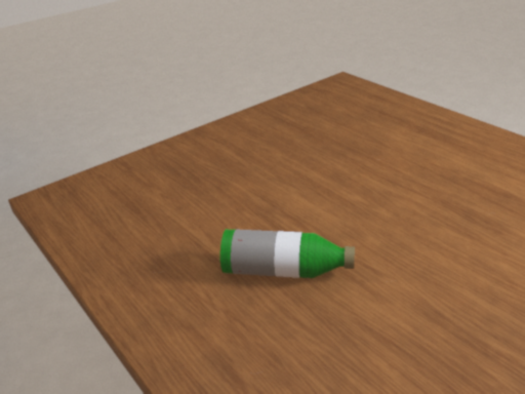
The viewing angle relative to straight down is 56°.
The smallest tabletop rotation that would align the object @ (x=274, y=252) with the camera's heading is 79°.
